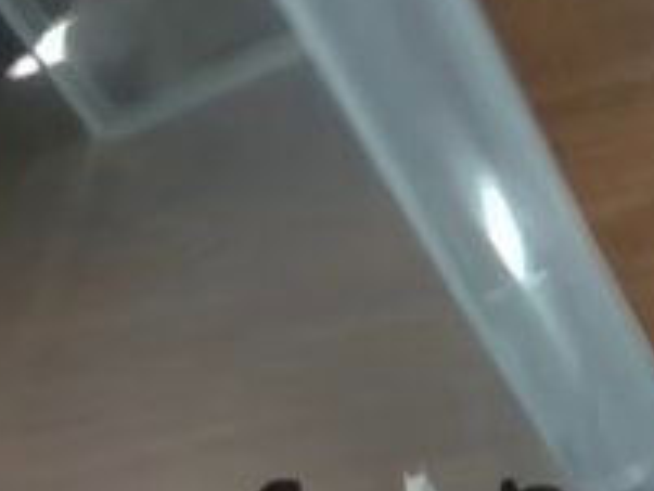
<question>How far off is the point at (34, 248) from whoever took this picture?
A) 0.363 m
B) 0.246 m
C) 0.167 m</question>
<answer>B) 0.246 m</answer>
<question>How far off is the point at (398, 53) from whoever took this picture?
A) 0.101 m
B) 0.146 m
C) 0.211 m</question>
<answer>C) 0.211 m</answer>
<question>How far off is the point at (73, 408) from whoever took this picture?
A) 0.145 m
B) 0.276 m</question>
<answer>B) 0.276 m</answer>
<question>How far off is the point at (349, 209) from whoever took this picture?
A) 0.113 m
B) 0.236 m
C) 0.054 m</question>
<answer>B) 0.236 m</answer>
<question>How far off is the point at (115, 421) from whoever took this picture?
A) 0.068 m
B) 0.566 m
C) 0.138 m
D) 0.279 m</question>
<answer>D) 0.279 m</answer>
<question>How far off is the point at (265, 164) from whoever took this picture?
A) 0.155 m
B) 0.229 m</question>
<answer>B) 0.229 m</answer>
